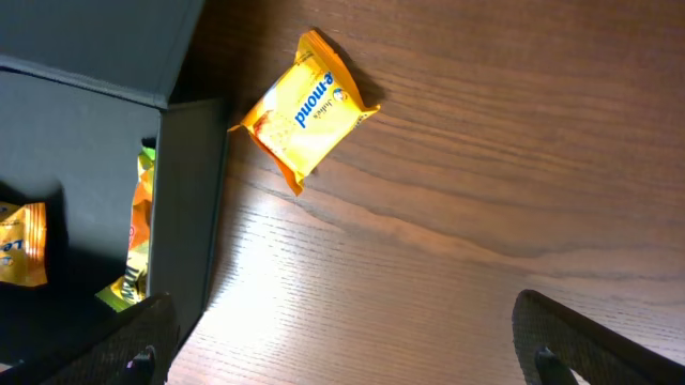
- To center the gripper on the crinkled yellow snack packet at column 23, row 218, go left or right?
- left
- Is the crinkled yellow snack packet at column 23, row 218 beyond where the jaws end up after a 30 cm advance along their pointing direction?
- nope
